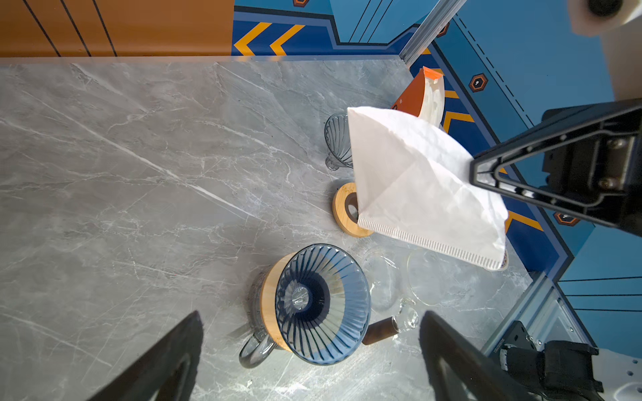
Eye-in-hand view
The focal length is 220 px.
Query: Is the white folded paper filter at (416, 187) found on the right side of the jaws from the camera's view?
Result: Yes.
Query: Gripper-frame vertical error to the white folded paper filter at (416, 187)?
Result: 0.021 m up.
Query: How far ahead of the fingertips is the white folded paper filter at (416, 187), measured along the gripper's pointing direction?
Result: 0.084 m.
